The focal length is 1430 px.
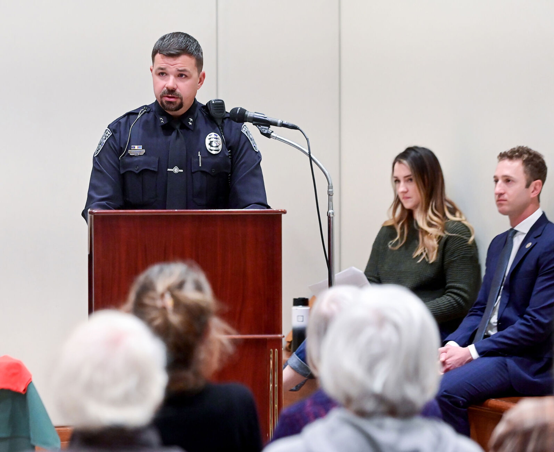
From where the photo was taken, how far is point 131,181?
6.23m

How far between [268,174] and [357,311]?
6.98 meters

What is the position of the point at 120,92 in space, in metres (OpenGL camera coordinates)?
(-0.97, 0.82, -8.83)

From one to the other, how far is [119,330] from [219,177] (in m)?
4.18

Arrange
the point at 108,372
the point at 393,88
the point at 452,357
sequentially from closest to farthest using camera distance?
the point at 108,372
the point at 452,357
the point at 393,88

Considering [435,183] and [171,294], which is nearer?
[171,294]

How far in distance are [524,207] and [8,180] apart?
11.8ft

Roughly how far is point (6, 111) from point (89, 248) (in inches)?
144

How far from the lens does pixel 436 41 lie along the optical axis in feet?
27.1

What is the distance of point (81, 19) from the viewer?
8.76 meters

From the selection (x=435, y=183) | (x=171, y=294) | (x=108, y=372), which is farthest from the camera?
(x=435, y=183)

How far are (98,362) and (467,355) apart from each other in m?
3.99

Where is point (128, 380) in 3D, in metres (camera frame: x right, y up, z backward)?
(-0.23, -0.24, -2.19)

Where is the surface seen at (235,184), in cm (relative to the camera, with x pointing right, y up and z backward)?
(-19, 19, -636)

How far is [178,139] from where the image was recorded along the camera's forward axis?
636 cm

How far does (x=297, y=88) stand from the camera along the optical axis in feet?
30.6

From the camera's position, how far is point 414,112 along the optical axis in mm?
8641

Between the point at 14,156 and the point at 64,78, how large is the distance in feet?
1.87

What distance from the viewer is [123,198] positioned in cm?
628

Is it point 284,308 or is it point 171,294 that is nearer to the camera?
point 171,294

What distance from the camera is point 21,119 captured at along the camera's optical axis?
863 cm

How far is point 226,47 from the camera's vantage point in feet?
29.8

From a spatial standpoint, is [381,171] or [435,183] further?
[381,171]
